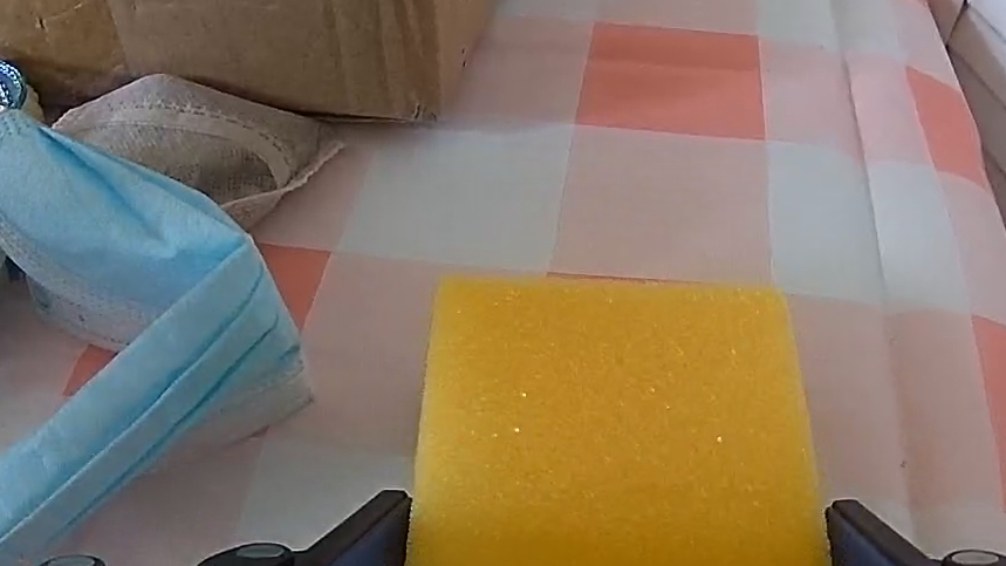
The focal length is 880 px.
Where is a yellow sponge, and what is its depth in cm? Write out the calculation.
Pixel: (616, 561)
Opposite edges: (411, 528), (820, 522)
Size in the image = √((820 − 411)² + (528 − 522)²) = 409 px
Actual size ≈ 6.1 cm
Distance from the camera = focal length × actual size ÷ size in the image = 880 × 6.1 ÷ 409 = 13.1 cm
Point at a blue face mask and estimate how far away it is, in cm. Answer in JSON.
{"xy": [128, 254], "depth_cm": 15.0}
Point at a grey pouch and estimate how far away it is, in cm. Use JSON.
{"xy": [239, 154], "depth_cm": 19.9}
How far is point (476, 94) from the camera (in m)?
0.25
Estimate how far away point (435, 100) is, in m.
0.22
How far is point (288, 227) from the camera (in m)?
0.21
